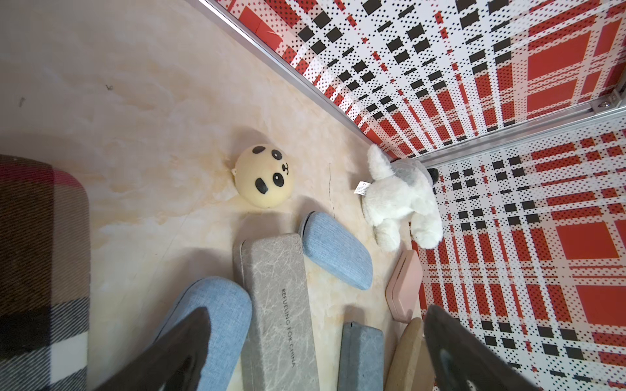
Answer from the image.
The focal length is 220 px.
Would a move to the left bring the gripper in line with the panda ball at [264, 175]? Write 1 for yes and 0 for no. 1
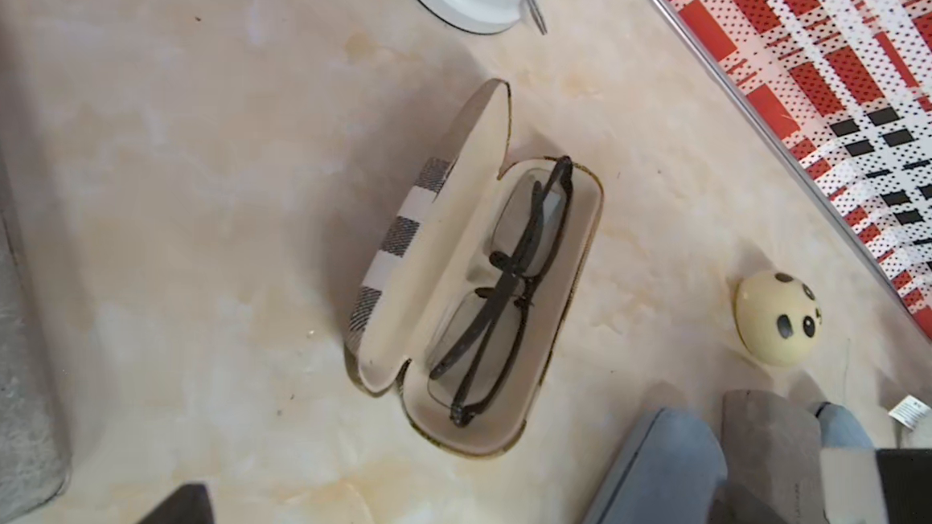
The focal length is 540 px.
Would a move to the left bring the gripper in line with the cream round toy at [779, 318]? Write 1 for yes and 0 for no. 0
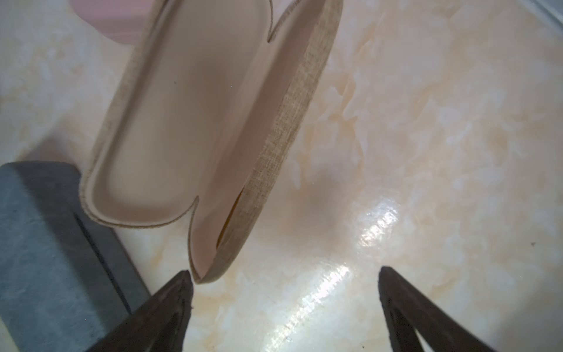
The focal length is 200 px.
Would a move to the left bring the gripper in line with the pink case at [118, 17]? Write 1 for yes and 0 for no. 1
